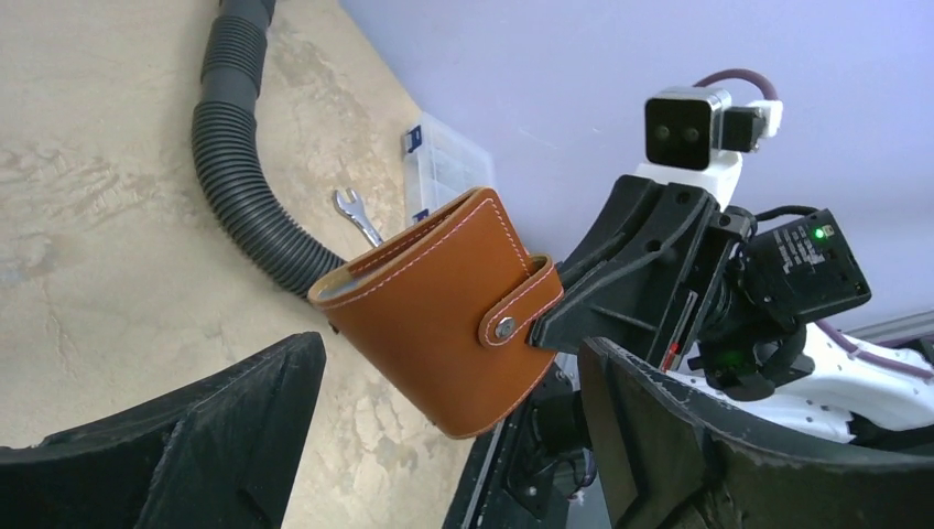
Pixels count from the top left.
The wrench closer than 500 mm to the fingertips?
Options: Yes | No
Yes
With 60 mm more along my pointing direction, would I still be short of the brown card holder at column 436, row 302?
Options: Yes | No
No
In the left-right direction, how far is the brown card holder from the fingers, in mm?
left: 6 mm
